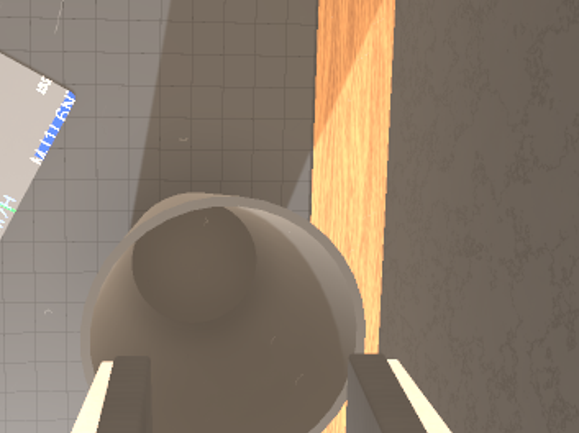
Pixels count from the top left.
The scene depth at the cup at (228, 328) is 33.6 cm.
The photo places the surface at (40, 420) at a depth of 34.4 cm.
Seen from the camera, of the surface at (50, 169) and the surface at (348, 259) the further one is the surface at (348, 259).
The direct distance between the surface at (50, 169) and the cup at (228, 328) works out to 10.5 cm.
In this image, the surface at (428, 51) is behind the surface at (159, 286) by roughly 81.9 cm.
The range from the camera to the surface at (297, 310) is 29.6 cm.
